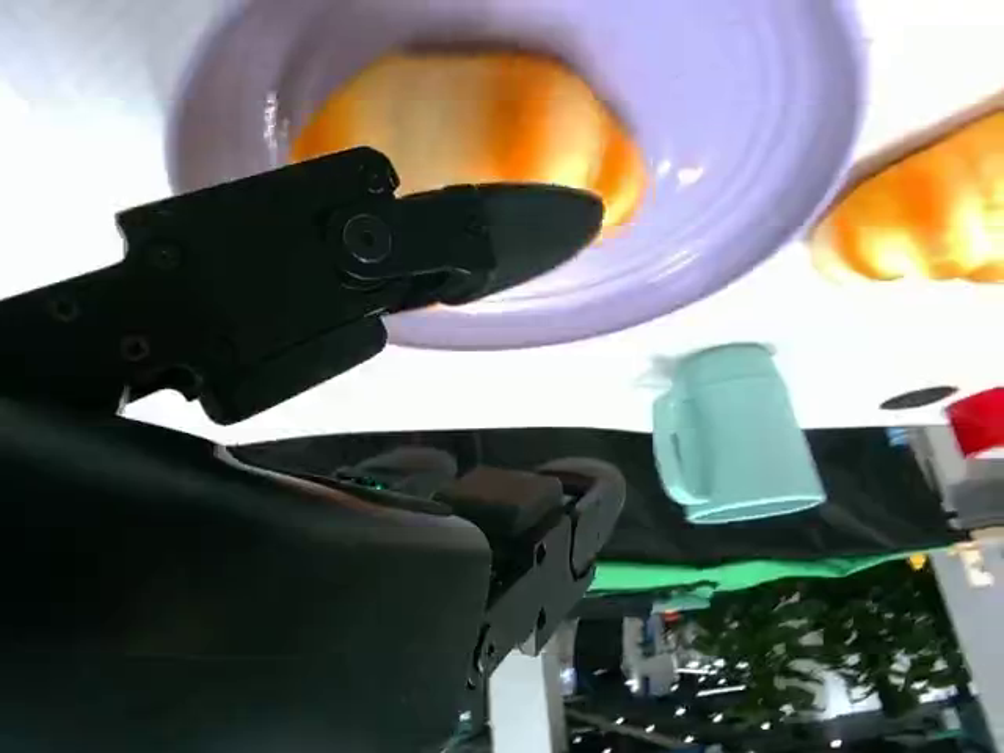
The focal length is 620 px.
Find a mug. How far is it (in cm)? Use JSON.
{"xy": [733, 458], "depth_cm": 34.2}
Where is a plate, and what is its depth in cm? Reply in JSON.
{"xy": [738, 94], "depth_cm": 18.0}
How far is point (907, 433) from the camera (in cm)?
86.3
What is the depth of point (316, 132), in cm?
16.2
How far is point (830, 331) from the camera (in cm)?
36.1
